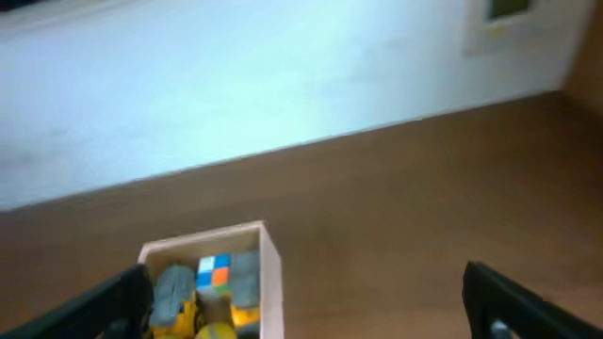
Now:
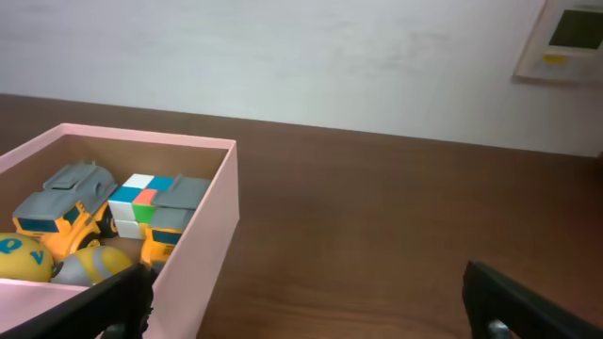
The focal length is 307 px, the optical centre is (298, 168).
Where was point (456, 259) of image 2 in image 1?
[442, 244]
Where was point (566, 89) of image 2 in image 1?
[515, 46]
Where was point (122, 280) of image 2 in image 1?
on the gripper
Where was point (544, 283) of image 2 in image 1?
[506, 245]
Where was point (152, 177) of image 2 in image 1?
[213, 257]
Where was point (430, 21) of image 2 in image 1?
[378, 33]
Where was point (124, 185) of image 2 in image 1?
[199, 271]
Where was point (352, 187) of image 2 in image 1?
[355, 200]
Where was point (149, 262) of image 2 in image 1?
[242, 325]
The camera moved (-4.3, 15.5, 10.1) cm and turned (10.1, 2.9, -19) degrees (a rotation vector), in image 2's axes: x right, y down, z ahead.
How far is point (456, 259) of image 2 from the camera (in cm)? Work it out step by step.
Same point in image 1: (442, 244)
Lens distortion: small
With the camera's turn undone = (442, 244) rotated by (-10.1, -2.9, 19) degrees = (390, 345)
Disparity in y = 345 - 259 = 86 px
Pixels from centre = 345 - 168 = 177 px
Depth = (focal length * move down - pixels from centre * move ahead) / disparity = (307 * 15.5 - 177 * 10.1) / 86 = (4758.5 - 1787.7) / 86 = 2970.8 / 86 = 34.5 cm
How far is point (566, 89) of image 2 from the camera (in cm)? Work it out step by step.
Same point in image 1: (515, 46)
Lens distortion: small
With the camera's turn undone = (515, 46) rotated by (-10.1, -2.9, 19) degrees = (504, 175)
Disparity in y = 175 - 89 = 86 px
Pixels from centre = 175 - 168 = 7 px
Depth = (focal length * move down - pixels from centre * move ahead) / disparity = (307 * 15.5 - 7 * 10.1) / 86 = (4758.5 - 70.7) / 86 = 4687.8 / 86 = 54.5 cm
